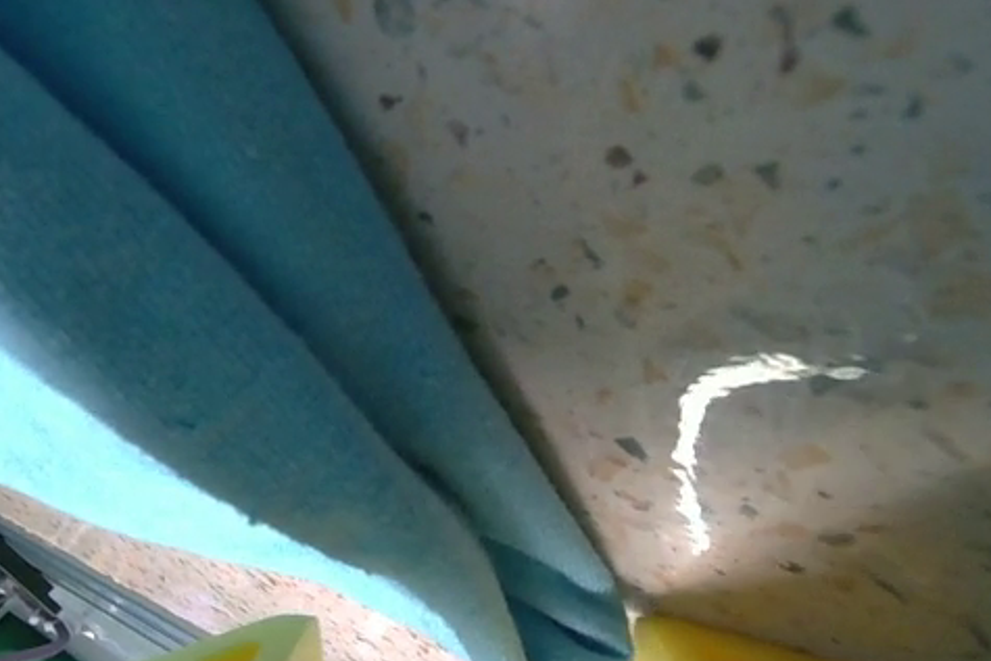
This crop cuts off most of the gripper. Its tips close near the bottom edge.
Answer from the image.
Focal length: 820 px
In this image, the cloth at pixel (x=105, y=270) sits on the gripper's left.
